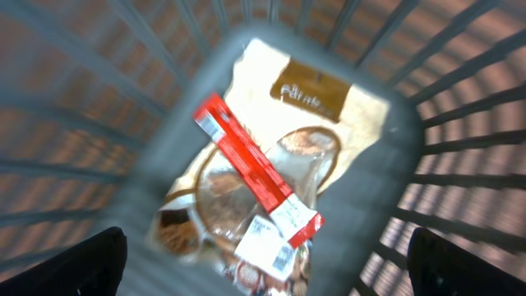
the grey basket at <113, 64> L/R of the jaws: Left
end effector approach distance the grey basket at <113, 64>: 10.2 cm
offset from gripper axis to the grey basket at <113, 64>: Left 9.4 cm; up 4.6 cm
